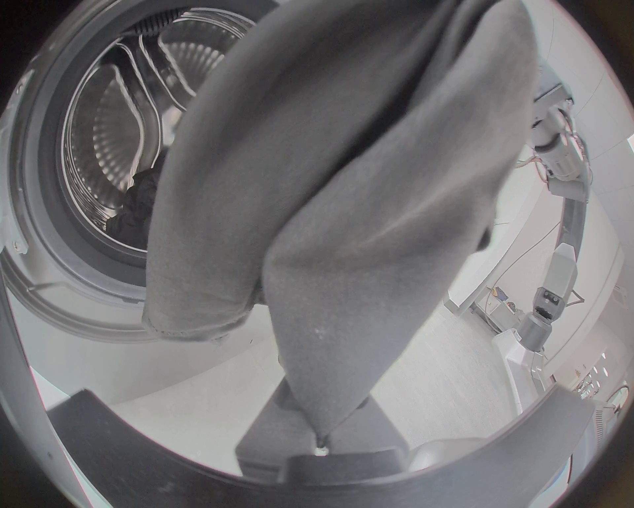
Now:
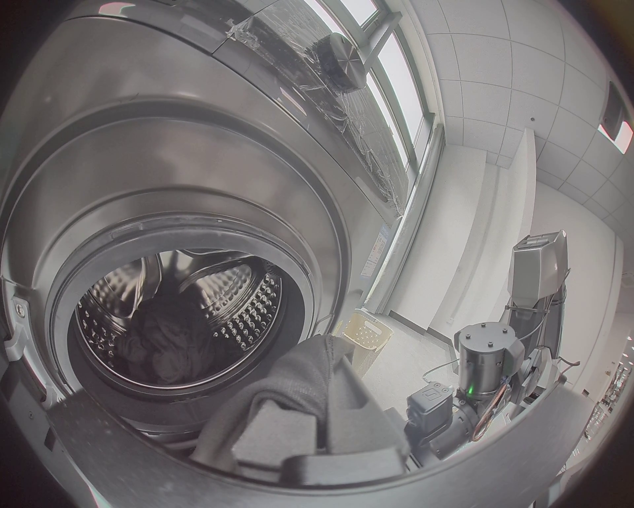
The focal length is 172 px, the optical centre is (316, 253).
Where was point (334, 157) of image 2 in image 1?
out of view
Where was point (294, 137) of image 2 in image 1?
out of view
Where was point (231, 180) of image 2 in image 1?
out of view
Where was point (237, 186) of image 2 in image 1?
out of view
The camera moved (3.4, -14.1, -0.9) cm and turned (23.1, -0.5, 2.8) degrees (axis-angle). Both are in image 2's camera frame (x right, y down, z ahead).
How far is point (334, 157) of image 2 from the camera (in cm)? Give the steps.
Match in image 1: out of view, so can't triangulate
Depth by eye ≈ 15.3 cm
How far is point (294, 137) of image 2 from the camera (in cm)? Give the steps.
Match in image 1: out of view, so can't triangulate
Depth by eye ≈ 11.8 cm
